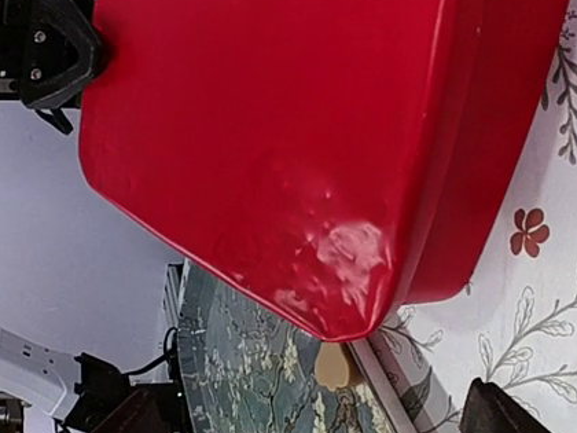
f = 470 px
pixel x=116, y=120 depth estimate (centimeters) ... 20
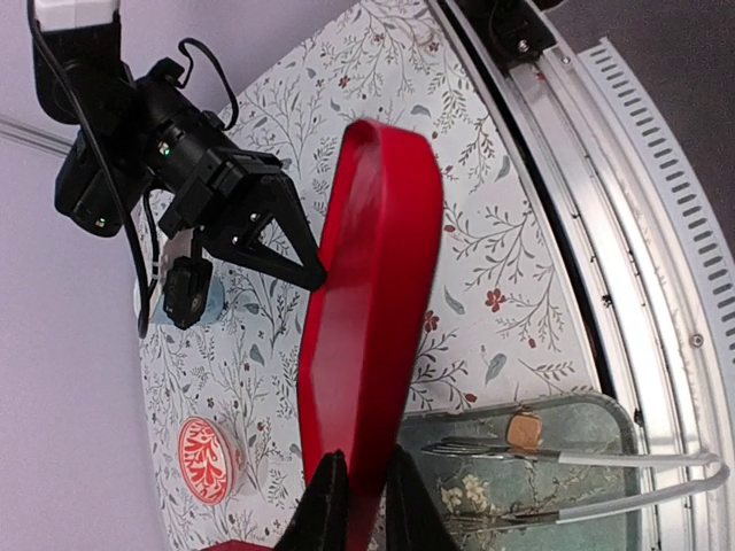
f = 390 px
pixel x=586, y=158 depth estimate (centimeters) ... 29
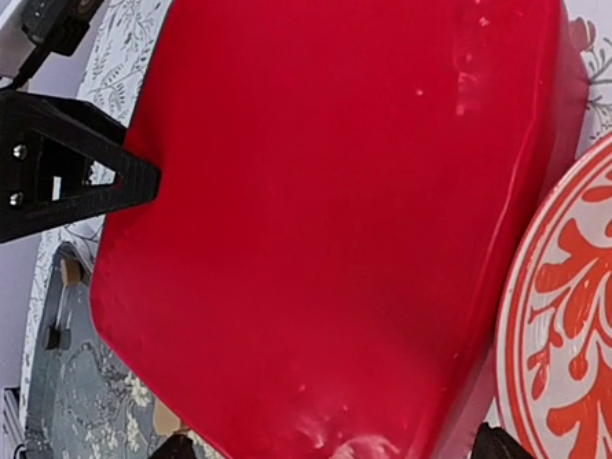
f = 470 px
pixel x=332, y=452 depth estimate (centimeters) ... 13
